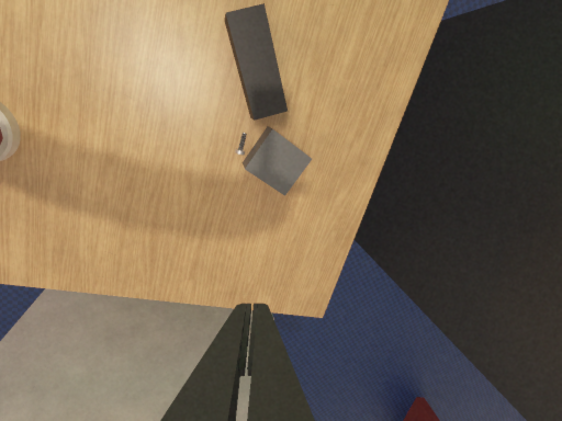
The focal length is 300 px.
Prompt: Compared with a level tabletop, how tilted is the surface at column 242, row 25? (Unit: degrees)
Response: 0

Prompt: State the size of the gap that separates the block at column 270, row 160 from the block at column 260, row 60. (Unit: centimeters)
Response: 1.8

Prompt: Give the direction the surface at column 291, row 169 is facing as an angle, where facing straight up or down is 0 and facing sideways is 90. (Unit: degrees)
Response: 0

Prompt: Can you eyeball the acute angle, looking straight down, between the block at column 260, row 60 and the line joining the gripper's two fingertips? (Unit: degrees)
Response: 76

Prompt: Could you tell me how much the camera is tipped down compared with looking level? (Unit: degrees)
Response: 66

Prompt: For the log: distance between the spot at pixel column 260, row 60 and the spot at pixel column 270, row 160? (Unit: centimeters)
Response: 12.8

